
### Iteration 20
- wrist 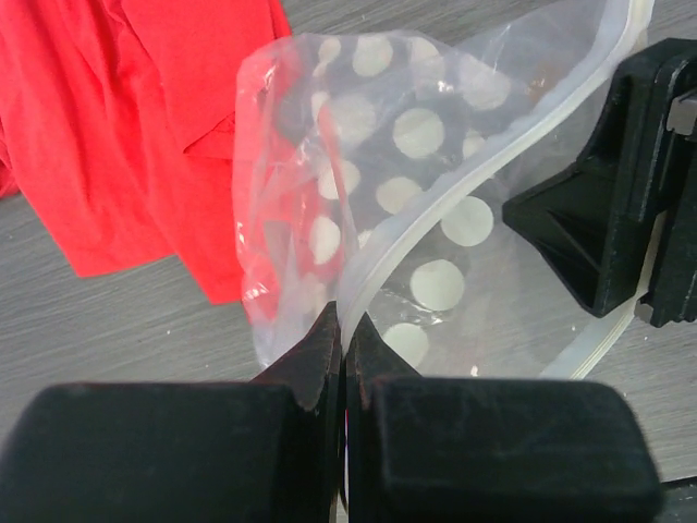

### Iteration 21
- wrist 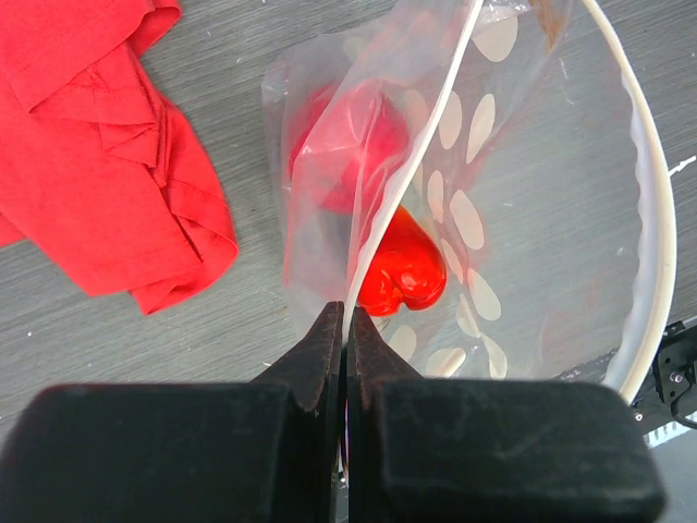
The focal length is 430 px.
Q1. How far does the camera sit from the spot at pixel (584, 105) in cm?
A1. Approx. 34.5 cm

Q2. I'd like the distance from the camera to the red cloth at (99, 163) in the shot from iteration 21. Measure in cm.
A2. Approx. 27.2 cm

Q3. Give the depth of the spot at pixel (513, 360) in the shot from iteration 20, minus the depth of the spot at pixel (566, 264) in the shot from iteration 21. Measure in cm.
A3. -5.2 cm

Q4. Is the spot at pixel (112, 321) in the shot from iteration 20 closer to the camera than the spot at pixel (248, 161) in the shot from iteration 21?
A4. No

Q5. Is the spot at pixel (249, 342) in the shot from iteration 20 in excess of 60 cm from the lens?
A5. No

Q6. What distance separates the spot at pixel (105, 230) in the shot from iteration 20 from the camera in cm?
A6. Approx. 36.5 cm

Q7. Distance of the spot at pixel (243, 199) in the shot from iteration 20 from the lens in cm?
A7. Approx. 32.7 cm

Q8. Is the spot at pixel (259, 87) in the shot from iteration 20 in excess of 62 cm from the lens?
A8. No

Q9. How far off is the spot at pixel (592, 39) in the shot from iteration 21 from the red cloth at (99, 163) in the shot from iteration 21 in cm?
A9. Approx. 37.7 cm

